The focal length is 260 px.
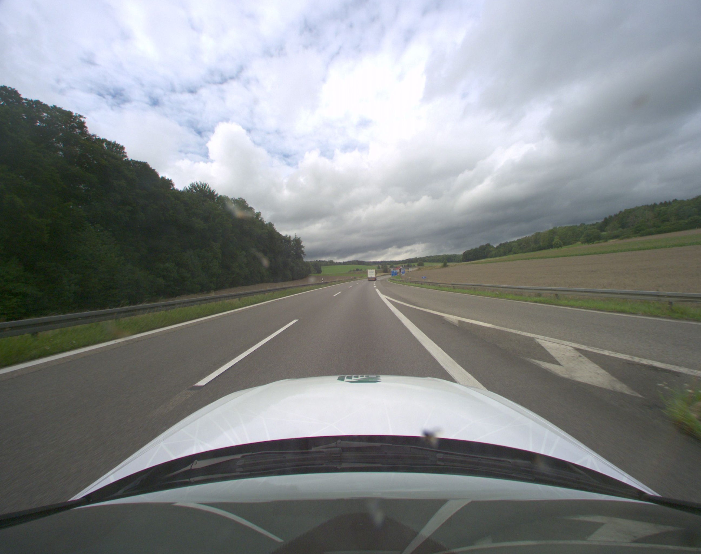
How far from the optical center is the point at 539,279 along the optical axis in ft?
124

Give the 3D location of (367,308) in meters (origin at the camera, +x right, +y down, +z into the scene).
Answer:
(0.60, 1.59, 12.70)

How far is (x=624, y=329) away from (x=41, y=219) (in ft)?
197

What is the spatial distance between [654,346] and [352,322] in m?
6.97

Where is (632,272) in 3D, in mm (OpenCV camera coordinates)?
(33948, -371, 32107)

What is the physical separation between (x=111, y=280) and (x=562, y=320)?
58.0m

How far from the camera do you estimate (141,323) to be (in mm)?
7921

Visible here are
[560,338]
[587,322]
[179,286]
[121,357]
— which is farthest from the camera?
[179,286]

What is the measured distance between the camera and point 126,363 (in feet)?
15.6

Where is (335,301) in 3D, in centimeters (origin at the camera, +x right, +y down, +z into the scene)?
(-127, 163, 1665)

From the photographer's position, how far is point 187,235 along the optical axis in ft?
219

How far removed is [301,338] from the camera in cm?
655

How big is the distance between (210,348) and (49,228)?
1999 inches

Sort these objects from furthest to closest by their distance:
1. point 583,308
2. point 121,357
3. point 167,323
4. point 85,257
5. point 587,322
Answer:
point 85,257 → point 583,308 → point 167,323 → point 587,322 → point 121,357

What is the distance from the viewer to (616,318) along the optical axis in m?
8.29

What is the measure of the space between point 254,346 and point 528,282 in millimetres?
40353

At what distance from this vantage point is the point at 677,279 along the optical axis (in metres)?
22.8

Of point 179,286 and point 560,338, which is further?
point 179,286

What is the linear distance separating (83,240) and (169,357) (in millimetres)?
55563

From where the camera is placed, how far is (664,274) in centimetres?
2698

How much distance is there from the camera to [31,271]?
1390 inches

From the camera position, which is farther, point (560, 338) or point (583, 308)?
point (583, 308)

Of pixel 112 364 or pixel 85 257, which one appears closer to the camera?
pixel 112 364
